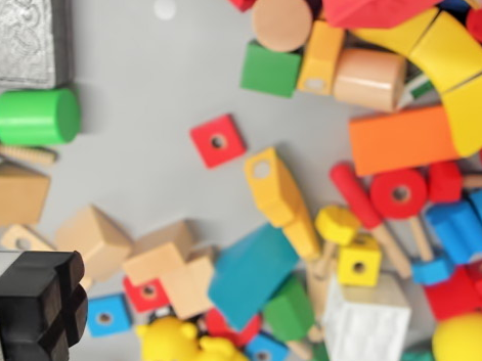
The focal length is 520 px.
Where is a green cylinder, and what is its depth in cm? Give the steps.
Pixel: (37, 118)
Edges: (35, 90), (38, 145)
Span in the image = sqrt((38 - 35)**2 + (145 - 90)**2) = 55 px
Physical span ~ 4.1 cm
Depth = focal length * physical span / span in the image = 520 * 4.1 / 55 = 38.8 cm
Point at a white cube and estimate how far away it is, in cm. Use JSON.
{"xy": [365, 324], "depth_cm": 41.2}
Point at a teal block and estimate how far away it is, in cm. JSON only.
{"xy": [250, 272], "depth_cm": 41.8}
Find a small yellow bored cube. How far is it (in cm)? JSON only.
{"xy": [357, 261], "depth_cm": 42.6}
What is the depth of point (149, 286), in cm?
45.7
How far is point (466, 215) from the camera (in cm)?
41.3
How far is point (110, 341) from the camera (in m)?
0.471
